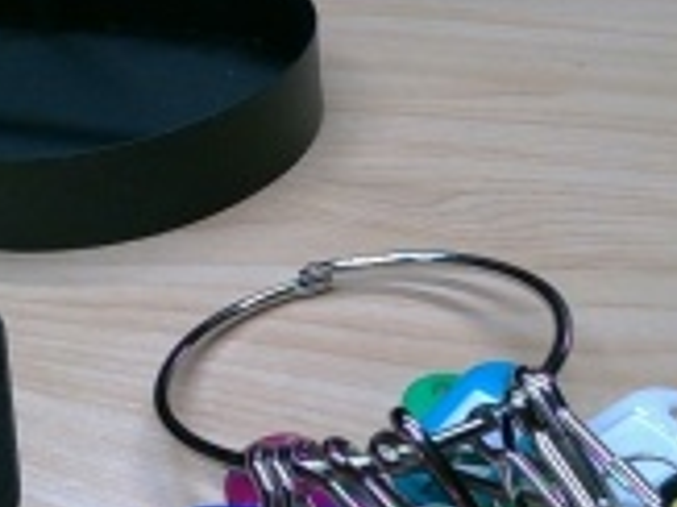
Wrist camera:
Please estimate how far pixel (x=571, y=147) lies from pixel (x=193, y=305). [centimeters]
13

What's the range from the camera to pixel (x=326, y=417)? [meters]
0.20

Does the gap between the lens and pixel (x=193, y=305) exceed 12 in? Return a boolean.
False

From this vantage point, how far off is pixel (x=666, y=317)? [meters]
0.22

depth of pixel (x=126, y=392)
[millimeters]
206

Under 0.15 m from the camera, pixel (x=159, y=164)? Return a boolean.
False

